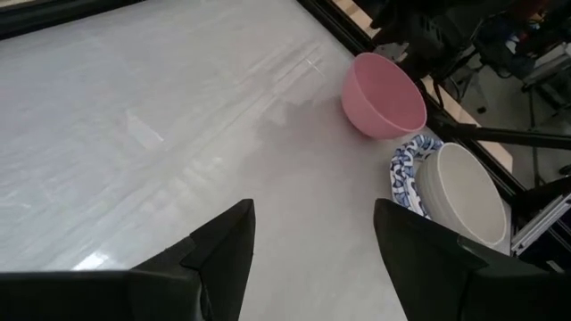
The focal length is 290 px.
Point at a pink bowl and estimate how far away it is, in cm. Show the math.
Pixel: (381, 97)
Edge pixels: (349, 69), (412, 131)
Size in the image = √((412 - 349)² + (131 - 69)²) = 88 px
True size ≈ 13.8 cm
Depth = focal length × true size / size in the image = 290 × 13.8 / 88 = 45.5 cm
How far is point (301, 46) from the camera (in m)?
0.508
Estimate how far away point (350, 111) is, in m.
0.450
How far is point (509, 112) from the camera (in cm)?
285.9
